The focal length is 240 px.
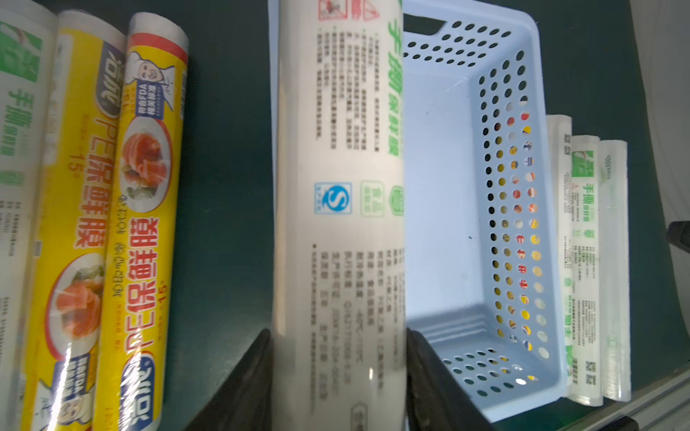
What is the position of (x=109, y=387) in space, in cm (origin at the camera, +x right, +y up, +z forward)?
(-16.4, -11.7, 17.0)

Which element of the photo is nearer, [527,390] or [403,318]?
[403,318]

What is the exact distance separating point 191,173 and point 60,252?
0.321 feet

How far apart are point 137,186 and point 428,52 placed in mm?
296

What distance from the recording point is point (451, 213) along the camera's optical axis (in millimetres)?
286

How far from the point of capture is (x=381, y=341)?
0.070 m

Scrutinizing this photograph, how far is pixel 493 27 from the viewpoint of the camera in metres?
0.228

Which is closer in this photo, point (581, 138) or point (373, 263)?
point (373, 263)

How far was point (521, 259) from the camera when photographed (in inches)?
9.70

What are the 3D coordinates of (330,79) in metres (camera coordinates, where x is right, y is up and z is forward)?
(-0.003, 0.037, 0.072)

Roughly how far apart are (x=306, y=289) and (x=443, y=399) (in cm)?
4.5

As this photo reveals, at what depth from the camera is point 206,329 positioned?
0.716 ft

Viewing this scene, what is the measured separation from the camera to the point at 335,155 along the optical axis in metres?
0.070

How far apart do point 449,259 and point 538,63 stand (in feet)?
0.660

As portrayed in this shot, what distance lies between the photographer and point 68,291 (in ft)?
0.541

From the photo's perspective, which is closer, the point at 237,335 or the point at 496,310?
the point at 237,335

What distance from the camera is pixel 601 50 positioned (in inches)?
14.56

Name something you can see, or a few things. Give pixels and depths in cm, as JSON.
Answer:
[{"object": "white roll", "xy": [336, 223], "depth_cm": 6.9}, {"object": "yellow roll", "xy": [78, 231], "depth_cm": 16.9}]
